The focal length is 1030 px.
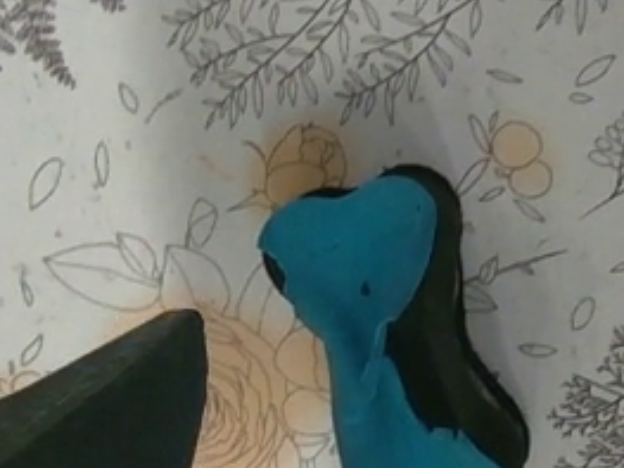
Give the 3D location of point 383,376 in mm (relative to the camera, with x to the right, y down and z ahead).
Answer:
(14, 26, 192)

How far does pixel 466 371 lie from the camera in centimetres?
20.4

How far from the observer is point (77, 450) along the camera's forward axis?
11.2cm

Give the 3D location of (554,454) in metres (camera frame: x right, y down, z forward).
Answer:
(0.052, 0.047, 0.214)

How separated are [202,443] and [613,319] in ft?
0.30

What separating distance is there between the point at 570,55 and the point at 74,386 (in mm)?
123

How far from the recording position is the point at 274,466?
23.0 centimetres

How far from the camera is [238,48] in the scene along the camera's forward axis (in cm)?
21.6

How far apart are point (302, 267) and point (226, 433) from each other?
0.05 m

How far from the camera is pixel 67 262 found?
0.23 m

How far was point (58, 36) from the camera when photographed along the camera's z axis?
22.4 centimetres

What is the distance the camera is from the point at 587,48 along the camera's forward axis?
0.20 metres

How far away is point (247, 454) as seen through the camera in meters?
0.23

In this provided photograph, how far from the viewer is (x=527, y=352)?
0.696 feet

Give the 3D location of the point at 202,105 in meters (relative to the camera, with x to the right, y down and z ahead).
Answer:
(-0.021, -0.026, 0.220)
